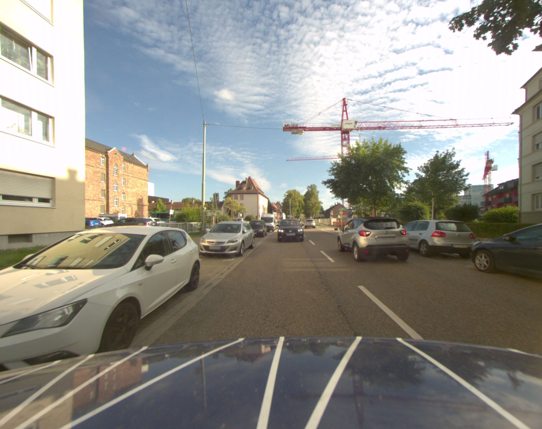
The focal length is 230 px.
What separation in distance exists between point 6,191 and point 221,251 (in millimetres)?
8681

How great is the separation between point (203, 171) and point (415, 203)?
2483 cm

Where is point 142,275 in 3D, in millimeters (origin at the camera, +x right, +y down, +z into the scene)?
(-1708, 823, 3133)

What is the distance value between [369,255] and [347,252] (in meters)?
2.72

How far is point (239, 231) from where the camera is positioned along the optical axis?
34.4ft

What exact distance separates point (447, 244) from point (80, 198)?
16.8 metres

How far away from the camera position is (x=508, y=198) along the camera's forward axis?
5873 centimetres

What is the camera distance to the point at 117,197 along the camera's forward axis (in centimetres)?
5981

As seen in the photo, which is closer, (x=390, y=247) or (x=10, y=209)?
(x=390, y=247)

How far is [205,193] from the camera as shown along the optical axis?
20.9 m

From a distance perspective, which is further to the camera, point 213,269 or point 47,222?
point 47,222

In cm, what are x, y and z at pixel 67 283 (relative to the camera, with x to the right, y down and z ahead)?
(-234, 80, 275)

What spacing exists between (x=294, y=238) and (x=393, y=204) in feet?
47.4

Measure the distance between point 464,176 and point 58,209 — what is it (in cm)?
2314

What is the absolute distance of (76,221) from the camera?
12.0m

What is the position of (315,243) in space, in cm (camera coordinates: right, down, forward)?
(285, 186, 1417)

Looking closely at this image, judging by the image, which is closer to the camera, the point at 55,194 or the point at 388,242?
the point at 388,242

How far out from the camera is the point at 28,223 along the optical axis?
1000 cm

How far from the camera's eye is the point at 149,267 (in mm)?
3683

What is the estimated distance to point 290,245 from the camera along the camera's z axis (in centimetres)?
1398

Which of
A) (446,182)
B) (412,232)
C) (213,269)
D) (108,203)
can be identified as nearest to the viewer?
(412,232)

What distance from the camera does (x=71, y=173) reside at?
11811mm

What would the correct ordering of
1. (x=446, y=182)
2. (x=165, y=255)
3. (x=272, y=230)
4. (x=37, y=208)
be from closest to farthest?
(x=165, y=255)
(x=37, y=208)
(x=446, y=182)
(x=272, y=230)
